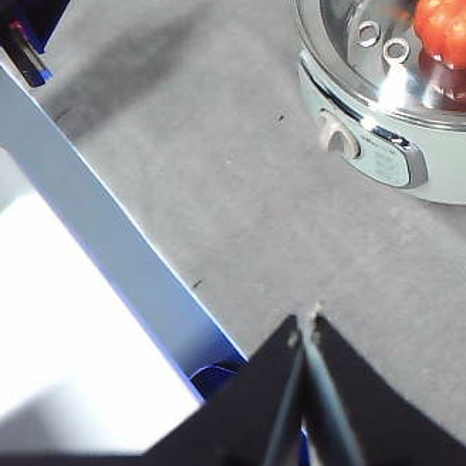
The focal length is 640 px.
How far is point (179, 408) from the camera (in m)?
0.471
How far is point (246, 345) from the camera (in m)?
0.484
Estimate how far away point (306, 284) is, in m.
0.493
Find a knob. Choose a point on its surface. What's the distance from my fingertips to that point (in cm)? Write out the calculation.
Where the fingertips would meet: at (304, 330), depth ≈ 13.4 cm
Knob: at (337, 138), depth ≈ 43.2 cm
Forward = object depth − fingertip depth = 43.2 − 13.4 = 29.8 cm
Right of the fingertips ≈ 2.2 cm
Down from the fingertips ≈ -7.2 cm
Straight-line distance = √(forward² + right² + down²) = √(29.8² + 2.2² + (-7.2)²) = 30.7 cm
